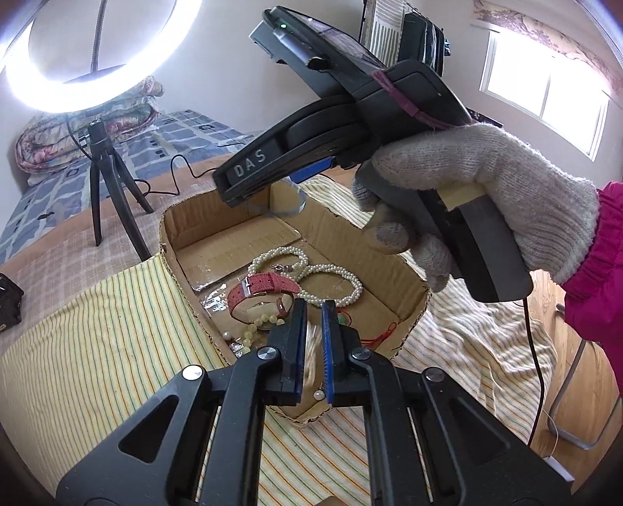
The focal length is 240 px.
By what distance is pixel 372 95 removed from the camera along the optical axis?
8.1 cm

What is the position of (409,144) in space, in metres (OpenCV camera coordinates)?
(0.038, -0.040, 0.084)

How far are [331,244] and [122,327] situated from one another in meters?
0.263

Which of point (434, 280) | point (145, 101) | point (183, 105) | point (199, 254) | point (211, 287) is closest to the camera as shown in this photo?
point (434, 280)

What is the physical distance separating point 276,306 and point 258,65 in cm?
175.0

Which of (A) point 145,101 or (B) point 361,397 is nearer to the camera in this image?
(B) point 361,397

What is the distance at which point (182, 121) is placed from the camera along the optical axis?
932 millimetres

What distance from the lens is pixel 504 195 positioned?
79mm

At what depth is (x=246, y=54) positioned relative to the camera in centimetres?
120.0

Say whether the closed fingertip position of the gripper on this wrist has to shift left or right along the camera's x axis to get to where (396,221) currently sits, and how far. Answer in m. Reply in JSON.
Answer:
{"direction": "right", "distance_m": 0.047}

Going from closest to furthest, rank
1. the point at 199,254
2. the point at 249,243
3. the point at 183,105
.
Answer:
the point at 199,254
the point at 249,243
the point at 183,105

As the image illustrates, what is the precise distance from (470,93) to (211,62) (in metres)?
2.736

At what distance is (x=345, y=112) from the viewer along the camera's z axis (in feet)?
0.282

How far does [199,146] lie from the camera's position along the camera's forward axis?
63.6 centimetres

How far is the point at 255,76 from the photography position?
136.2cm

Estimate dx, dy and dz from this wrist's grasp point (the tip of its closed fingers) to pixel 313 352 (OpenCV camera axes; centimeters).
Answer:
(0.1, 6.0, 6.7)

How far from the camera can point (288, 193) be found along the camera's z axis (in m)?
0.311

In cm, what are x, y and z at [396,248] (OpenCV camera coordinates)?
(4.8, 0.2, 13.1)

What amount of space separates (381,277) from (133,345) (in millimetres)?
271

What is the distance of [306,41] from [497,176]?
0.350 feet

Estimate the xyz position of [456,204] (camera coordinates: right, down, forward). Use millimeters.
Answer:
(72, -21, 104)

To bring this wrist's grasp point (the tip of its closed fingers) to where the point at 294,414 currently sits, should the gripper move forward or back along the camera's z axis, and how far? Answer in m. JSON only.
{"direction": "forward", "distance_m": 0.026}

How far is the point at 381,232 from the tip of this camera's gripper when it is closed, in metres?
0.057

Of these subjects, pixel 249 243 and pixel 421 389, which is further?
pixel 249 243

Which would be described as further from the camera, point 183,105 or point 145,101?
point 183,105

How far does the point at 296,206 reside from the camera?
1.014ft
